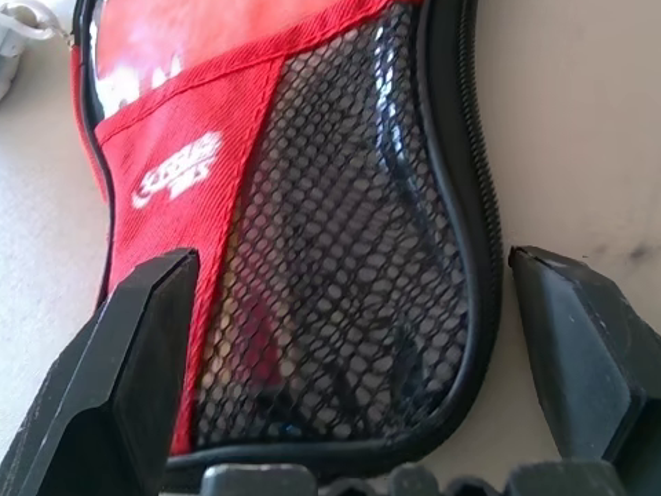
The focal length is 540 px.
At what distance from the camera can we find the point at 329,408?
11.9 centimetres

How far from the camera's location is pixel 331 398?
0.119m

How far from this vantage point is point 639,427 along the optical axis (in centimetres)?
7.9

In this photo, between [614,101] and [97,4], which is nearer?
[614,101]

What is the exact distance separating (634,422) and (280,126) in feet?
0.353

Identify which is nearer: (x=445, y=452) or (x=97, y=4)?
(x=445, y=452)

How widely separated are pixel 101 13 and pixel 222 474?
0.755 feet

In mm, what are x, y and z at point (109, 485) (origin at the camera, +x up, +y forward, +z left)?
(-36, 81, 34)

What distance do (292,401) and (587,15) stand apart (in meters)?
0.124

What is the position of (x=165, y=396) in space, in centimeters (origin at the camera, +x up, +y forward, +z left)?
(-2.7, 9.8, 3.0)

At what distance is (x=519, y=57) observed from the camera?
148 mm

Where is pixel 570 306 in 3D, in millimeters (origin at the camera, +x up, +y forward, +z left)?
(-10, 98, -43)

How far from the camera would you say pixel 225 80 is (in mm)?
168

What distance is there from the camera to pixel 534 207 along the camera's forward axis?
5.19 inches

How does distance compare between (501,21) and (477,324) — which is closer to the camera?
(477,324)

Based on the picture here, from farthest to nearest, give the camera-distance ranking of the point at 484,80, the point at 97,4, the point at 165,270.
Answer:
the point at 97,4 → the point at 484,80 → the point at 165,270

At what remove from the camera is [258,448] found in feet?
0.396

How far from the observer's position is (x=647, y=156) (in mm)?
124

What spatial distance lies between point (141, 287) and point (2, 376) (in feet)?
0.479

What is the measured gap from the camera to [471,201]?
4.91 inches

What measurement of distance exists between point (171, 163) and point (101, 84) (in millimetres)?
73

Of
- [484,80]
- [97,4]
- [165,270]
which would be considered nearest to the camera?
[165,270]
